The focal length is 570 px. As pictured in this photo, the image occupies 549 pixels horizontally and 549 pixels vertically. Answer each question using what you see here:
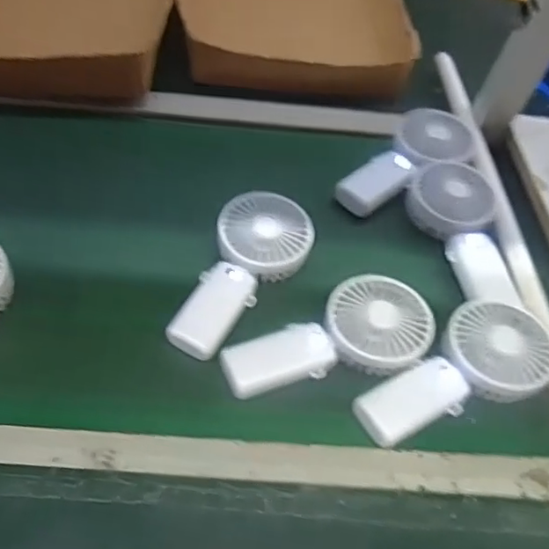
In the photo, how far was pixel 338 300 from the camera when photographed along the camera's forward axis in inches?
20.33

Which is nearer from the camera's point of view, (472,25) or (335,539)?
(335,539)

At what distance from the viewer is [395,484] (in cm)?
44.9

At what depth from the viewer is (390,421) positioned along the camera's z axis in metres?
0.47

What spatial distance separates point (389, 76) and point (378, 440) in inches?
18.45

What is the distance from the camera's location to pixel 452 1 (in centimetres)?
99.0

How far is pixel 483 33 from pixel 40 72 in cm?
72.9

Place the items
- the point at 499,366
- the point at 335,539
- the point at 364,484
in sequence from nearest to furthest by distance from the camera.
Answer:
the point at 335,539 → the point at 364,484 → the point at 499,366

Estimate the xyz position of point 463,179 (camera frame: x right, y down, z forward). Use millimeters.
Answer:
(195, -99, 629)

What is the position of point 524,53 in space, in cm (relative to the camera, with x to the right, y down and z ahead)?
(26.5, -23.7, 65.4)

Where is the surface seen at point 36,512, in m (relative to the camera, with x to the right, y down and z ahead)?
(-0.170, 0.170, 0.383)

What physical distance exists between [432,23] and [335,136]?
43.2 centimetres

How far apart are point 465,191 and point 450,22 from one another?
512mm

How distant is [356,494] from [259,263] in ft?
0.70

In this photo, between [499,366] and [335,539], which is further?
[499,366]

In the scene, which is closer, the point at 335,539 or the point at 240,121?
the point at 335,539

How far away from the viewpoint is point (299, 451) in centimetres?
45.8

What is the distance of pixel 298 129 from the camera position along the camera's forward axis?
0.72m

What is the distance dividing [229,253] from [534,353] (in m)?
0.28

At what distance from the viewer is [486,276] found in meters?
0.57

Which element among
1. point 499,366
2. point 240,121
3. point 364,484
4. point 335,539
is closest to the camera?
point 335,539

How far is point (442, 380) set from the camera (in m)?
0.49

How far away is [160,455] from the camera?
1.416ft
